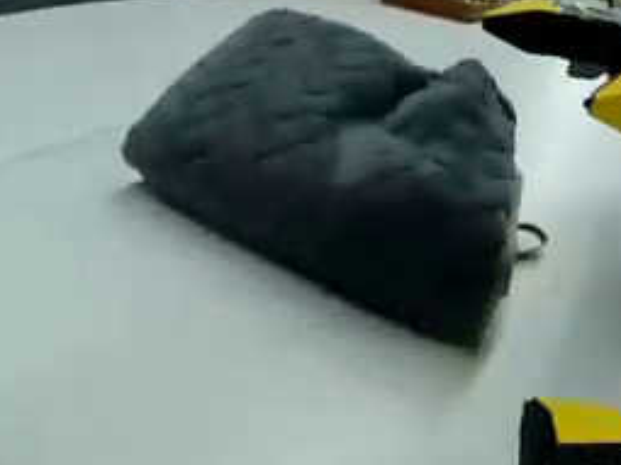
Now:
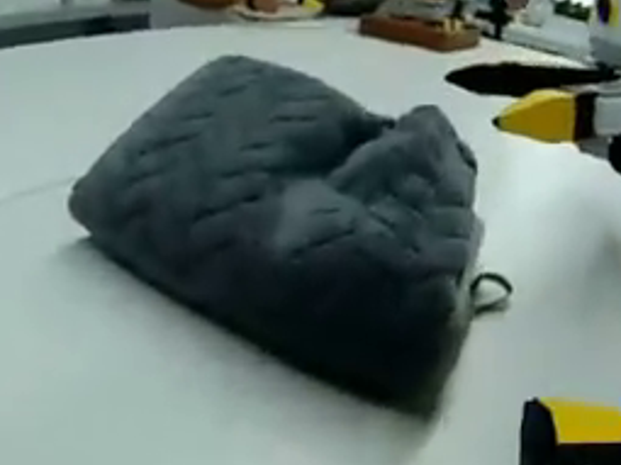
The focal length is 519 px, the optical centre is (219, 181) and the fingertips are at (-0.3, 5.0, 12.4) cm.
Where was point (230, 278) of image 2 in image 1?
[291, 215]
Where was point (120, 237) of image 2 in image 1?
[176, 179]
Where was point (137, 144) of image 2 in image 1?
[194, 90]
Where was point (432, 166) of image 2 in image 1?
[479, 113]
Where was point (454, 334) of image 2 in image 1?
[503, 269]
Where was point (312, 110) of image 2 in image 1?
[364, 61]
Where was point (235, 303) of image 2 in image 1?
[295, 240]
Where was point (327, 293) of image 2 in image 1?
[386, 228]
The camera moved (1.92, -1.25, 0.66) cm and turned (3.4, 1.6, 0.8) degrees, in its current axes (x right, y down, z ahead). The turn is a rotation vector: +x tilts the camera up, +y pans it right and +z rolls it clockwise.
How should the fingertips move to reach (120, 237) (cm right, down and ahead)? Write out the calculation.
Same point in image 1: (176, 179)
Lens distortion: small
Without the rotation = (176, 179) rotated by (-3.4, -1.6, -0.8) degrees = (161, 211)
Shift in x = 161 - 120 = 41 px
Pixels from centre = 161 - 219 = -58 px
Depth = (focal length * move right - pixels from centre * move ahead) / shift = (519 * 1.92 - (-58) * 0.66) / 41 = (996.48 - (-38.28)) / 41 = 1034.76 / 41 = 25.2 cm
Right of the camera = (x - centre x) * depth / focal length = (120 - 219) * 25.2 / 519 = -4.8 cm
Down from the camera = (y - centre y) * depth / focal length = (237 - 181) * 25.2 / 519 = 2.7 cm
Offset = (right, down, depth) - fingertips = (-4.8, 2.7, 25.2) - (-0.3, 5.0, 12.4) = (-4.5, -2.3, 12.8) cm
If I closed now, would that point be between the fingertips? no
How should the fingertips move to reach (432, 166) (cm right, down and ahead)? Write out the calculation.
Same point in image 1: (479, 113)
Lens distortion: too large to triangulate
Depth by eye ~ 21.0 cm
Right of the camera ~ 9.2 cm
Down from the camera ~ -0.7 cm
Offset = (right, down, depth) - fingertips = (9.2, -0.7, 21.0) - (-0.3, 5.0, 12.4) = (9.5, -5.7, 8.6) cm
If I closed now, would that point be between the fingertips? no
